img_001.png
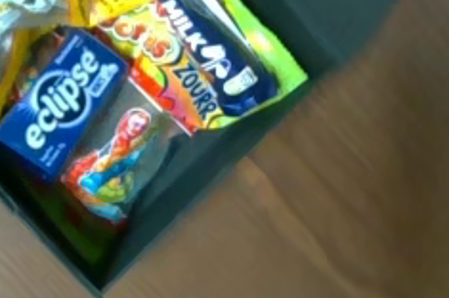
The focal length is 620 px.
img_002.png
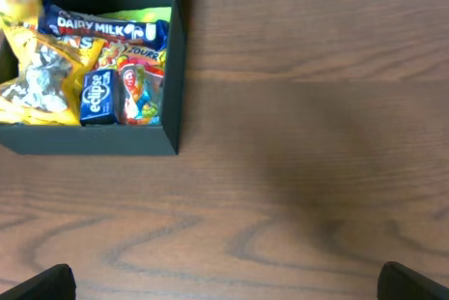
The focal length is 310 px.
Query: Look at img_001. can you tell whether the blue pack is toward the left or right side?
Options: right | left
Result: left
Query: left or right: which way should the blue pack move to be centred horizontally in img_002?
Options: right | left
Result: right
